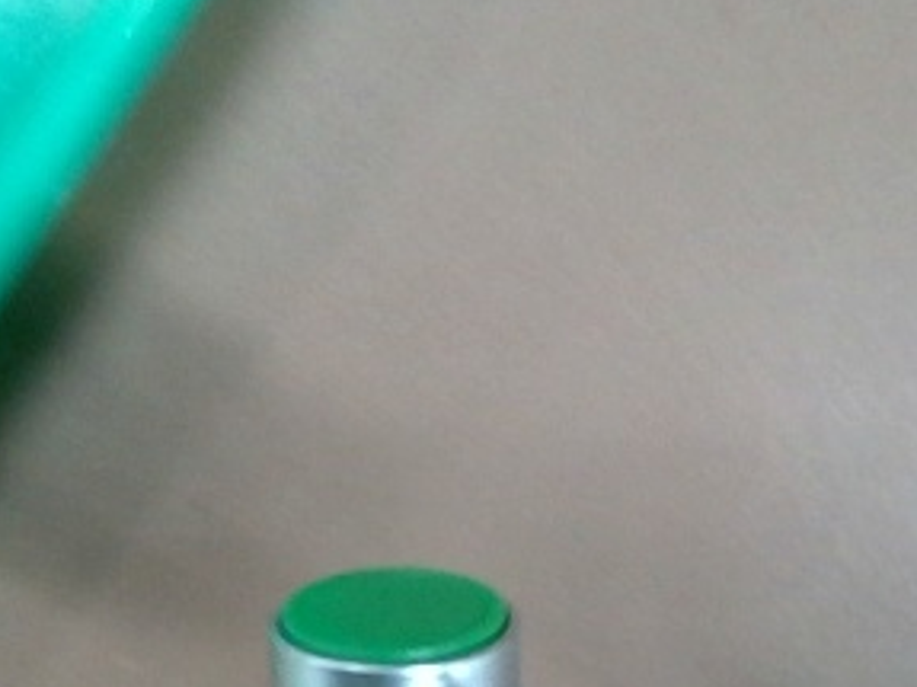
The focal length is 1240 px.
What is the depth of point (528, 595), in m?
0.26
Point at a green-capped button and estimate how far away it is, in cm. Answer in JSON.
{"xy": [381, 611], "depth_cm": 13.6}
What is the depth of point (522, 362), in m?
0.25
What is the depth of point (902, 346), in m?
0.25
